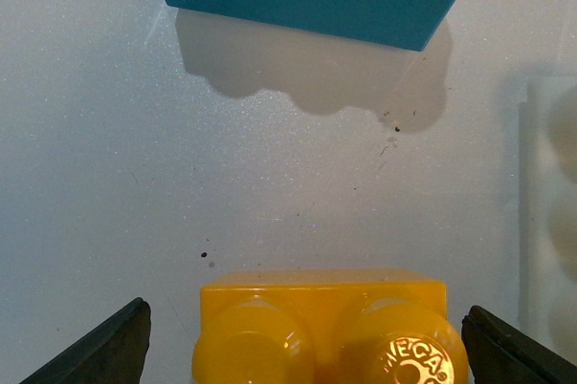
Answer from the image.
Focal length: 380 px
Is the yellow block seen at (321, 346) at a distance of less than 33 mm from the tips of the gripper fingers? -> yes
